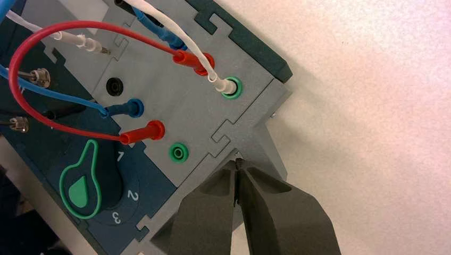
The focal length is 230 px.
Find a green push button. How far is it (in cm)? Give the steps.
Pixel: (78, 188)
Opposite edges: (78, 180), (78, 206)
Size in pixels = 206 - 180 = 26 px
True size ≈ 2.1 cm
Depth = focal length · true size / size in pixels = 230 · 2.1 / 26 = 18.6 cm
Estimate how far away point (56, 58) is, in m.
0.20
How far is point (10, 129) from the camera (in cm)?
22.6
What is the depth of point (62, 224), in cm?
34.5
